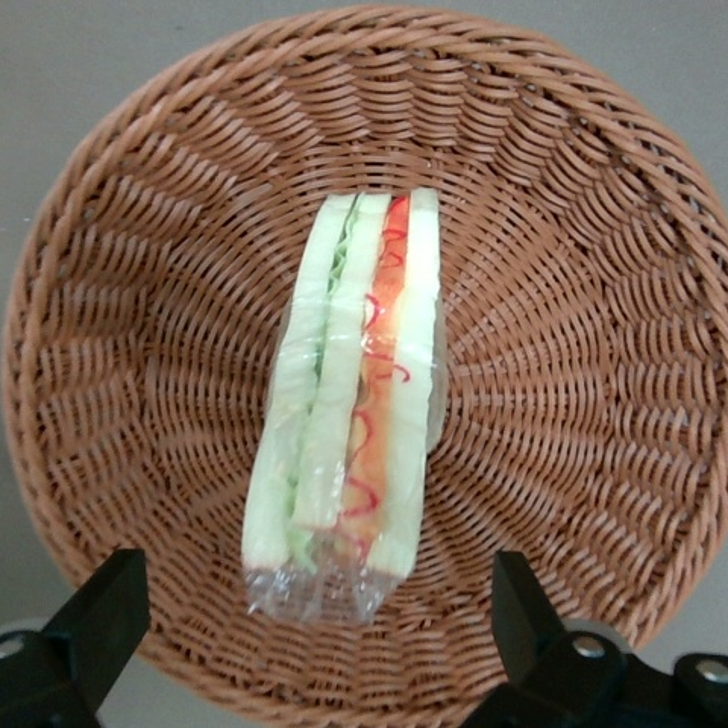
If the robot picked up the sandwich at (349, 395), it would carry it to the reddish-brown wicker basket at (666, 244) by moving it to the right in the frame.
The answer for where the reddish-brown wicker basket at (666, 244) is vertically in the image relative to the sandwich at (349, 395) is up.
